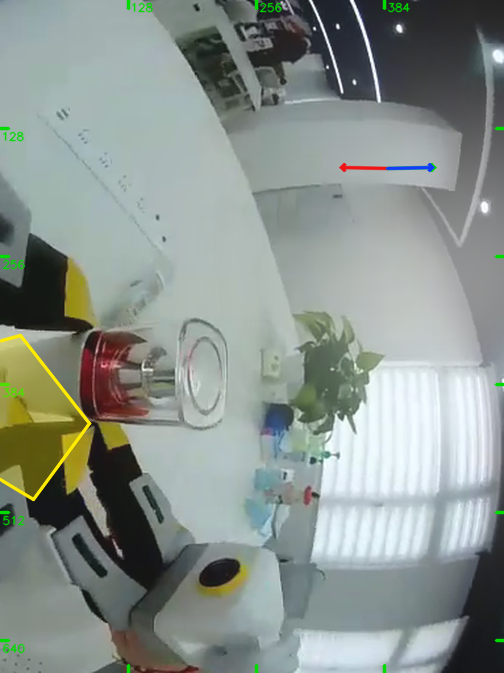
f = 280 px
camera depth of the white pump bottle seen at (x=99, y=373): 0.3 feet.
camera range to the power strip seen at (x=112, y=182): 0.9 feet.
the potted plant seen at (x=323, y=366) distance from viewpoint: 2.7 feet.
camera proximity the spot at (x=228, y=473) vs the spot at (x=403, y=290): The spot at (x=228, y=473).
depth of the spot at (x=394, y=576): 4.4 feet.
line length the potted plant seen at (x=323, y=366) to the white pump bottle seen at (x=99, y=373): 2.6 feet.
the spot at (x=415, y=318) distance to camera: 7.2 feet.
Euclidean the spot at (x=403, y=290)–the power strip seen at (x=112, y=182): 8.6 feet.
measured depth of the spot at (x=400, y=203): 9.1 feet.
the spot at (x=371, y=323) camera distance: 7.5 feet.
